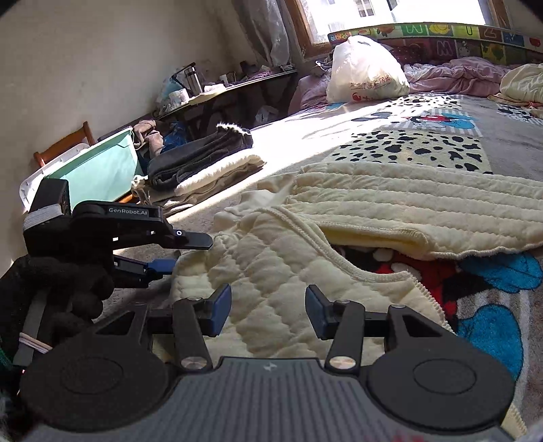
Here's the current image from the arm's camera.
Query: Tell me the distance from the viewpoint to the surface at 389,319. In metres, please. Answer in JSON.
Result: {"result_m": 0.077}
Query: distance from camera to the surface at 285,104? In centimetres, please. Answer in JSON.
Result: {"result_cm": 178.8}
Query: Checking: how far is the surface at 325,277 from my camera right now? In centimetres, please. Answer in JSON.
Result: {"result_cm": 18.3}
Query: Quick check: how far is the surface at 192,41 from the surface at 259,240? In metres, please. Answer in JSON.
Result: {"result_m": 2.113}
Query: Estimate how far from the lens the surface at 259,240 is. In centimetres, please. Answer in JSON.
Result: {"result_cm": 23.2}
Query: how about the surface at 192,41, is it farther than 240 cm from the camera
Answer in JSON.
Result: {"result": false}
